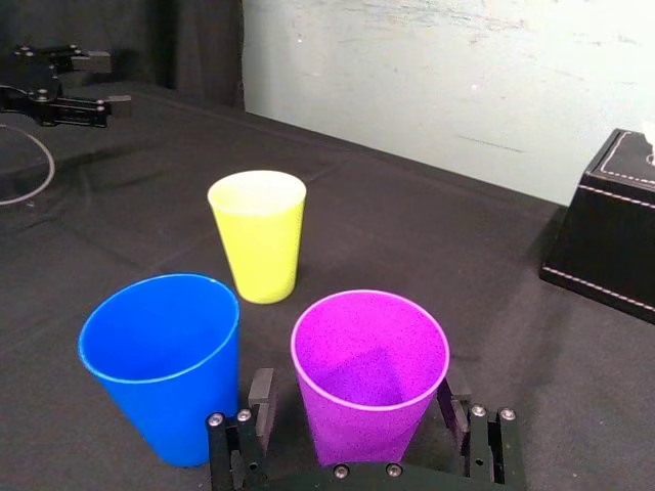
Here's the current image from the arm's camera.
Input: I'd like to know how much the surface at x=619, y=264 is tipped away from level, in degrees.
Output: 89
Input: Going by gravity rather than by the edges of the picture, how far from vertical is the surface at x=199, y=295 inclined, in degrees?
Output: 4
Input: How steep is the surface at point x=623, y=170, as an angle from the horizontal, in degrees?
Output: 0
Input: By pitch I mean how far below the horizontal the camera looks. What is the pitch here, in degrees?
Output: 35
